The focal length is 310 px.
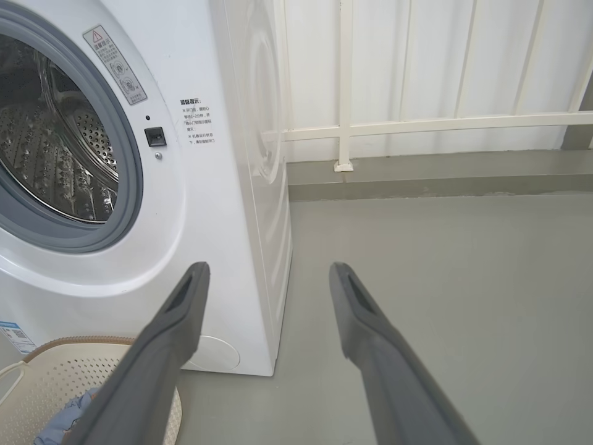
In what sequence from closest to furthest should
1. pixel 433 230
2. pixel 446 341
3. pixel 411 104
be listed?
pixel 446 341 → pixel 433 230 → pixel 411 104

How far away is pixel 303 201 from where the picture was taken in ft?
3.694

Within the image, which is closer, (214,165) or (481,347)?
(214,165)

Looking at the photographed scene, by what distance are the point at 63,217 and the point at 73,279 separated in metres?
0.114

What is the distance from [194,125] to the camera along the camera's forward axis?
30.9 cm

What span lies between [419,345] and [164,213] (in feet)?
1.717

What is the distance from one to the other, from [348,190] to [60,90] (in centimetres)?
87.1

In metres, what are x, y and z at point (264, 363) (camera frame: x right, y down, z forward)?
(-0.057, 0.246, 0.527)

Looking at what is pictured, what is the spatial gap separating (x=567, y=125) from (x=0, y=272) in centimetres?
159.1

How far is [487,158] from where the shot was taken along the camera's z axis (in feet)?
3.732

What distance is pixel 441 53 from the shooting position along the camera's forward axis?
974 mm

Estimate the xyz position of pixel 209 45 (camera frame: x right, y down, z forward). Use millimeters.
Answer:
(-80, -165, 269)

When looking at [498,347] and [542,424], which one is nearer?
[542,424]

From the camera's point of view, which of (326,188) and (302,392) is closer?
(302,392)

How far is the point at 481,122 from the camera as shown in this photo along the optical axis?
1080 millimetres

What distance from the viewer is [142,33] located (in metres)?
0.264

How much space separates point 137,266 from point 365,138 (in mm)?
971

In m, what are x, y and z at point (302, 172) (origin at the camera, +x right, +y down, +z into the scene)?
(0.021, -0.193, 1.174)

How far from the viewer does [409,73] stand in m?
1.000

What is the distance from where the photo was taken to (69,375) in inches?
19.76

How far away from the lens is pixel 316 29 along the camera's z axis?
3.072 feet

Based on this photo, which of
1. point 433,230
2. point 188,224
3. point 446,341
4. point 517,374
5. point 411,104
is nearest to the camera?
point 188,224

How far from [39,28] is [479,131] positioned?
1.278 metres
